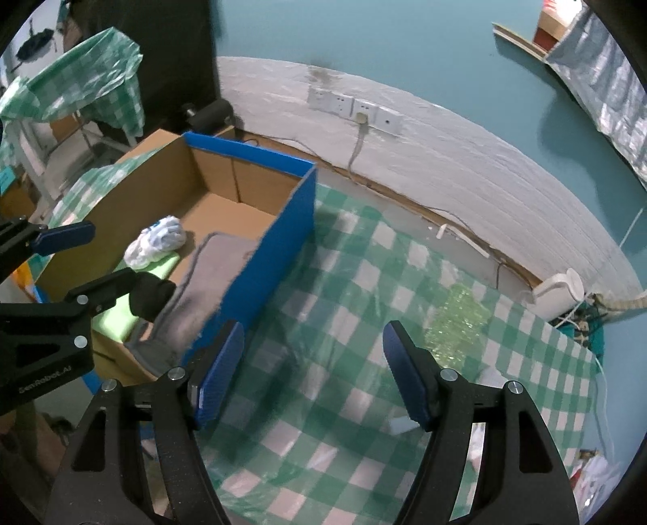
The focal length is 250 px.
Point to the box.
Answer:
(283, 242)

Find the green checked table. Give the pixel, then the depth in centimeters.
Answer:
(364, 307), 27.8 centimeters

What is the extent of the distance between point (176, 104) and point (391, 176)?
3.031ft

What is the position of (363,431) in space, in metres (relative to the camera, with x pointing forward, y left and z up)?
(0.217, -0.054, -0.181)

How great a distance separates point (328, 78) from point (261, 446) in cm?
92.3

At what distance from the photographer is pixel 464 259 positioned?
78.5 centimetres

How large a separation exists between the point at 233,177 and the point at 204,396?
12.73 inches

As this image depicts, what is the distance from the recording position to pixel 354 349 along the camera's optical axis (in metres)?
0.26

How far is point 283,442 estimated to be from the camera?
7.77 inches

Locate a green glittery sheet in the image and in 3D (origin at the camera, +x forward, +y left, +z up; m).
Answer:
(457,319), at (0.274, -0.184, -0.074)

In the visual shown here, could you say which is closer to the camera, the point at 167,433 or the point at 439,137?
the point at 167,433

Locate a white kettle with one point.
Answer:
(560,291)

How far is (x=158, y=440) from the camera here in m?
0.04

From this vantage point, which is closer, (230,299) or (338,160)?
(230,299)

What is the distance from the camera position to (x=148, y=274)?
0.807ft

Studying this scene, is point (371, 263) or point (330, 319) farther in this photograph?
point (371, 263)

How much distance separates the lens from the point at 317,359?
0.794 ft

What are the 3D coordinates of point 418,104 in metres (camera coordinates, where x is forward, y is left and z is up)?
(0.581, -0.310, 0.463)

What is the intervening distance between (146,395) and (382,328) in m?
0.26

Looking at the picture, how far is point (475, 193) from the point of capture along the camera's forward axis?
681mm

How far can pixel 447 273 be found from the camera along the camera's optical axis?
1.004 ft
